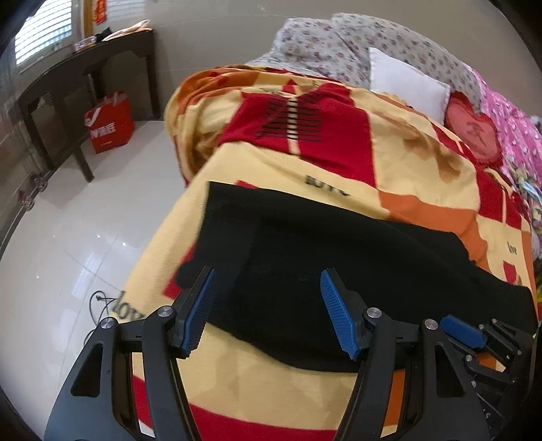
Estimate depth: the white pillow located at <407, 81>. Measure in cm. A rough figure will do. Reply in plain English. The white pillow located at <407, 81> has a depth from the camera of 54 centimetres.
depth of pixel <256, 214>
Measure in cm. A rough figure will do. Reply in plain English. Pixel <256, 214> is at a depth of 19 centimetres.
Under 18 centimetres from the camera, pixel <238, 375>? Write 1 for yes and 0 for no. 1
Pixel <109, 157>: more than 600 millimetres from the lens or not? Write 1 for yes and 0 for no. 1
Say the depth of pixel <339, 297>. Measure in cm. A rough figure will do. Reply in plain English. Along the camera's viewing axis, pixel <339, 297> is 9 centimetres out.
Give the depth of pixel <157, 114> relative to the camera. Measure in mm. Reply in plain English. In this image, the depth of pixel <157, 114> is roughly 1385 millimetres.
